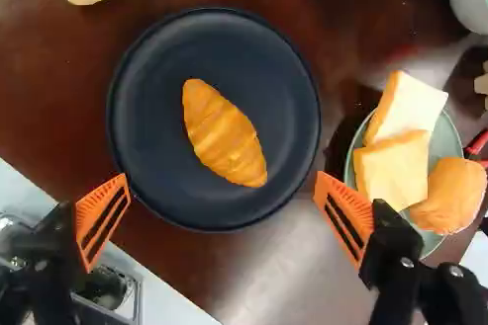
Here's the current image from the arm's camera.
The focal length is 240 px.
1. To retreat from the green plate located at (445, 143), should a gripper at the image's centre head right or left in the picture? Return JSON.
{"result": "left"}
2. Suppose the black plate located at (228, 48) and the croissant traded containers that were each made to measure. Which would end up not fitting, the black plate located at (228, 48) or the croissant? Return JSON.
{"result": "the black plate"}
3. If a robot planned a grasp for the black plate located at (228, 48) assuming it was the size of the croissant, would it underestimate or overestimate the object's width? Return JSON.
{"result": "underestimate"}
